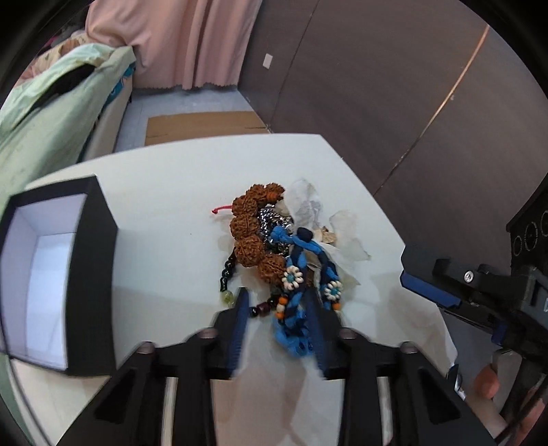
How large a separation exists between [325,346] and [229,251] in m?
0.107

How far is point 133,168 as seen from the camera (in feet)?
0.565

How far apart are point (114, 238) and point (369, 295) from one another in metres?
0.216

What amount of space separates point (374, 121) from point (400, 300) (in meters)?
0.586

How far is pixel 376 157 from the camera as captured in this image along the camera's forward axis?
572 mm

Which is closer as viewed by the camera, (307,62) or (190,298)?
(190,298)

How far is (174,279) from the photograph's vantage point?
0.134 meters

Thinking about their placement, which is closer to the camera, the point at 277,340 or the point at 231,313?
the point at 231,313

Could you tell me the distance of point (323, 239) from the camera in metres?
0.154

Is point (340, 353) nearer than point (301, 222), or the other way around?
point (340, 353)

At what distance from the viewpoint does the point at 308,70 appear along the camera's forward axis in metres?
0.695

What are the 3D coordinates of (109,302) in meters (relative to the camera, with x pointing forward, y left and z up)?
(0.105, 0.112, -0.043)

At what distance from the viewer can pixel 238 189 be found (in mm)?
193

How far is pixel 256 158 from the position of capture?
8.81 inches

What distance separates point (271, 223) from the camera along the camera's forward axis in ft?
0.483

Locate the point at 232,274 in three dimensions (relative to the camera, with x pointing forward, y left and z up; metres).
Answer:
(0.149, 0.031, -0.026)

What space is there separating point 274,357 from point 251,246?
75 millimetres

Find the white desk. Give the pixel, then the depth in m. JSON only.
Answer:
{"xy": [164, 192], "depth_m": 0.169}
